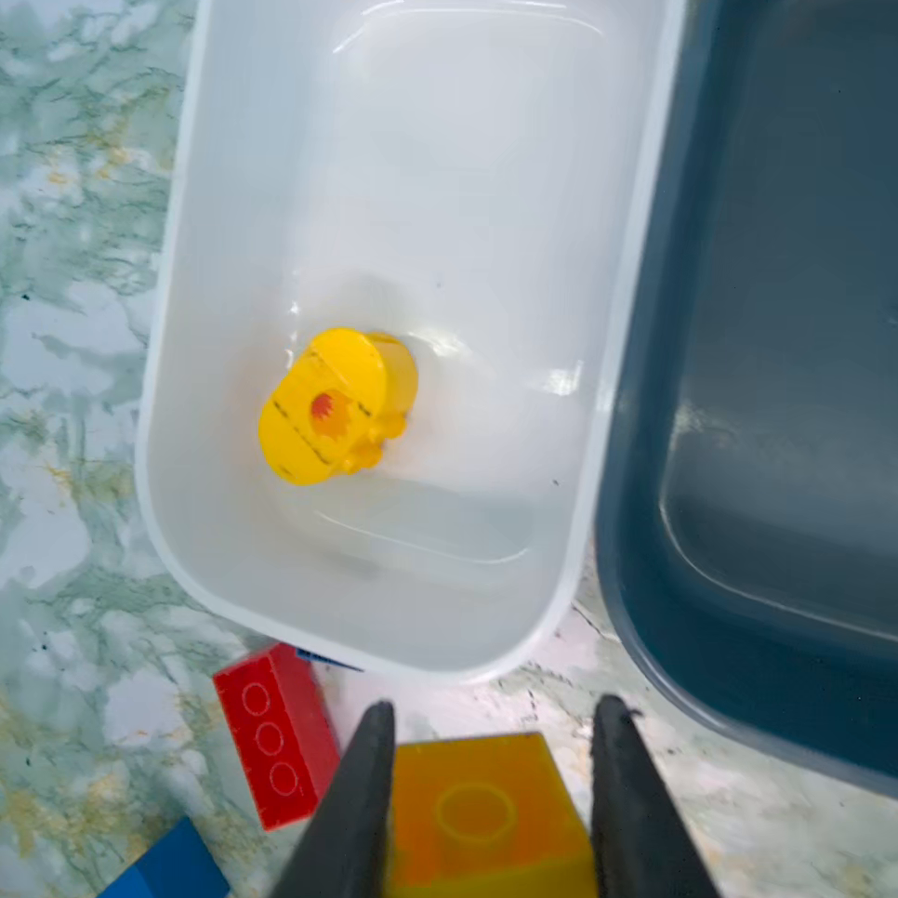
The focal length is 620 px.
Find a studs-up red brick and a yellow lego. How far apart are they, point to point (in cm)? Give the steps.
Studs-up red brick: pixel (271, 701), depth ≈ 26.4 cm
Yellow lego: pixel (495, 871), depth ≈ 7.6 cm
Offset across the image ≈ 11.3 cm
Depth offset = 26.4 − 7.6 = 18.8 cm
Total distance = √(offset across the image² + depth offset²) = √(11.3² + 18.8²) = 21.9 cm
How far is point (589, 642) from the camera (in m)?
0.248
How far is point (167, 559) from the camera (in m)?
0.224
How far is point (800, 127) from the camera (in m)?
0.221
